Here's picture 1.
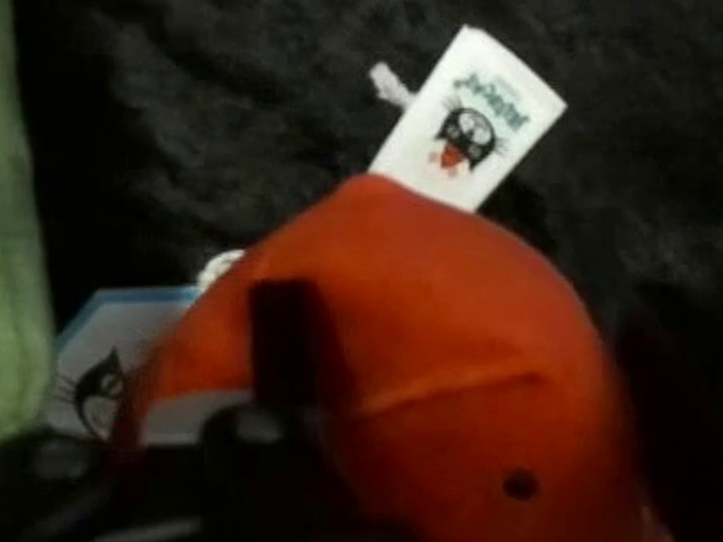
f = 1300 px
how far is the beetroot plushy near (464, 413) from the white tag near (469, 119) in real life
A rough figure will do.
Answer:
6 centimeters.
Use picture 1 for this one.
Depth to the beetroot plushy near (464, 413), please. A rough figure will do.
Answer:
15 centimeters.
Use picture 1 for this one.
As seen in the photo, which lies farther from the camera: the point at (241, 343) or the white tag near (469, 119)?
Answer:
The white tag near (469, 119).
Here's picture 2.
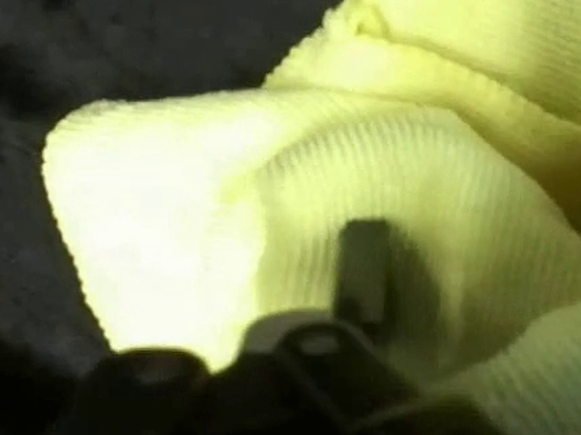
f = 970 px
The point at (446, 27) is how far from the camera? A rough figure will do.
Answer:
18 centimeters.
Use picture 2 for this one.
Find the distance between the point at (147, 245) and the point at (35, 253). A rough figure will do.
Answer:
5 centimeters.
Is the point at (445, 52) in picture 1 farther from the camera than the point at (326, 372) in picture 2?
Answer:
Yes.
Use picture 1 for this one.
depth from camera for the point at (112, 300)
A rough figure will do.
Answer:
20 centimeters.
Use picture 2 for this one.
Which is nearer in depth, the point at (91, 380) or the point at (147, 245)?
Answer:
The point at (91, 380).
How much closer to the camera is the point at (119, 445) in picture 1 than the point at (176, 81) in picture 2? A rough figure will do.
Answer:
5 centimeters.
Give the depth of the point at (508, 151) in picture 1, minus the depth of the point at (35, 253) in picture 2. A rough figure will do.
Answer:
-3 centimeters.
